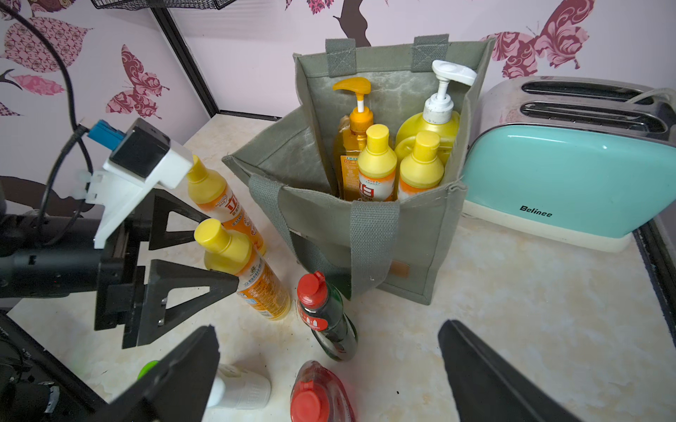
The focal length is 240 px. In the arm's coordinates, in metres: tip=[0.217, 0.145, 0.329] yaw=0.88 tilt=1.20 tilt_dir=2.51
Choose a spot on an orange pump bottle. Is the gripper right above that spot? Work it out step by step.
Orange pump bottle: at (353, 138)
Going straight down, the gripper lands at: (364, 404)
Gap right in the picture ≈ 0.017 m (measured parallel to the ground, though from here the point appears left of the landing spot)
Gap up in the picture ≈ 0.295 m
Picture right, in the arm's axes = (cos(yaw), sin(yaw)) = (cos(0.88), sin(0.88)) = (0.637, 0.771)
Picture up, in the arm's axes = (-sin(yaw), cos(yaw)) = (-0.771, 0.637)
Move = gap right · picture right + gap up · picture up = 0.017 · (0.637, 0.771) + 0.295 · (-0.771, 0.637) = (-0.217, 0.201) m
Target = tip + move = (0.217, 0.145) + (-0.217, 0.201) = (0.000, 0.346) m
Distance to move = √((-0.217)² + 0.201²) = 0.296 m
Lined up (within 0.02 m)? 0.296 ≥ 0.02, so no
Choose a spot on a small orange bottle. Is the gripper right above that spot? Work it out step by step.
Small orange bottle: at (237, 263)
Going straight down, the gripper lands at: (364, 404)
Gap right in the picture ≈ -0.124 m
Gap up in the picture ≈ 0.103 m
Picture right, in the arm's axes = (cos(yaw), sin(yaw)) = (cos(0.88), sin(0.88)) = (0.637, 0.771)
Picture up, in the arm's axes = (-sin(yaw), cos(yaw)) = (-0.771, 0.637)
Move = gap right · picture right + gap up · picture up = -0.124 · (0.637, 0.771) + 0.103 · (-0.771, 0.637) = (-0.158, -0.030) m
Target = tip + move = (0.217, 0.145) + (-0.158, -0.030) = (0.059, 0.115) m
Distance to move = √((-0.158)² + (-0.030)²) = 0.161 m
Lined up (within 0.02 m)? 0.161 ≥ 0.02, so no
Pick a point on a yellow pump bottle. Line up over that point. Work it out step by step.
Yellow pump bottle: at (432, 124)
Going straight down, the gripper lands at: (364, 404)
Gap right in the picture ≈ 0.124 m
Gap up in the picture ≈ 0.265 m
Picture right, in the arm's axes = (cos(yaw), sin(yaw)) = (cos(0.88), sin(0.88)) = (0.637, 0.771)
Picture up, in the arm's axes = (-sin(yaw), cos(yaw)) = (-0.771, 0.637)
Move = gap right · picture right + gap up · picture up = 0.124 · (0.637, 0.771) + 0.265 · (-0.771, 0.637) = (-0.125, 0.264) m
Target = tip + move = (0.217, 0.145) + (-0.125, 0.264) = (0.092, 0.409) m
Distance to move = √((-0.125)² + 0.264²) = 0.292 m
Lined up before the move (within 0.02 m)? 0.292 ≥ 0.02, so no
